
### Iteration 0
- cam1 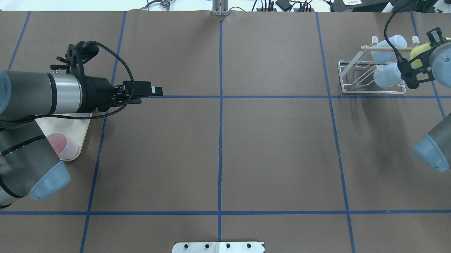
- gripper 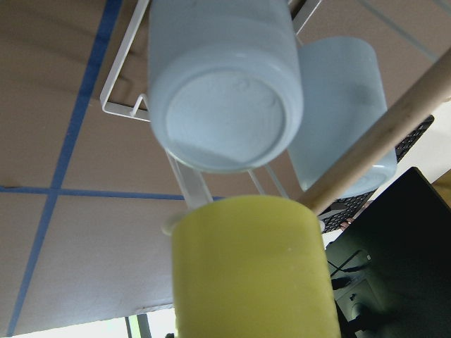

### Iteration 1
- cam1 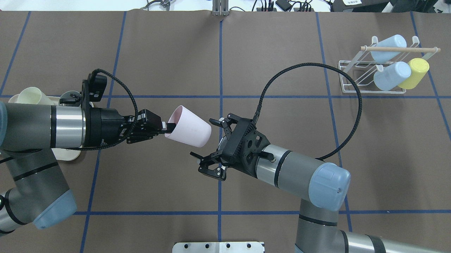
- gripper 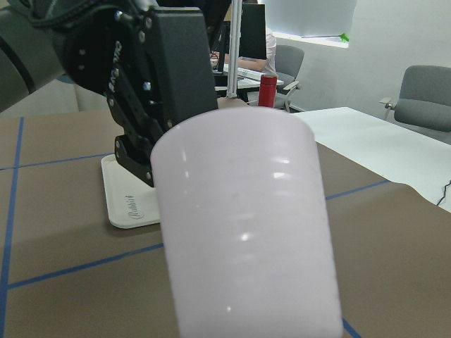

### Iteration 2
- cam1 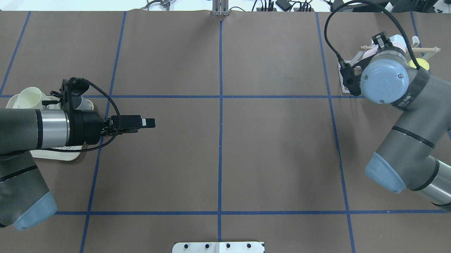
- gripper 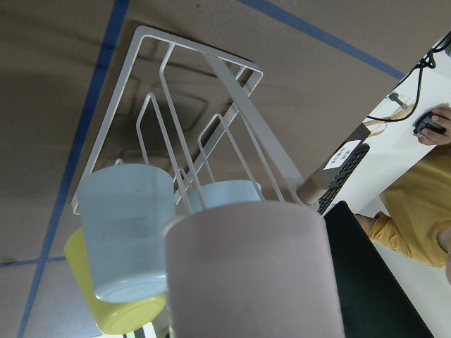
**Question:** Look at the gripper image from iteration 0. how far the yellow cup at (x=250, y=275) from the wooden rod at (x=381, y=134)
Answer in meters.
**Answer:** Close to 0.082 meters.

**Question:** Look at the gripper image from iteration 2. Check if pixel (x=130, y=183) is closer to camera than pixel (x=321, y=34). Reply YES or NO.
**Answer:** YES

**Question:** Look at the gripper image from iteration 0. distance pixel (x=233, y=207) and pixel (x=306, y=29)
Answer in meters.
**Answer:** Straight line: 0.239 meters.

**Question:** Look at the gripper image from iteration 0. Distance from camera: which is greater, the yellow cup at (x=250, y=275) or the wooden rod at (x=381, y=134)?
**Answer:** The wooden rod sits farther back.

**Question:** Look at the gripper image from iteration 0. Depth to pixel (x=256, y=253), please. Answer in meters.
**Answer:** 0.105 meters from the camera.

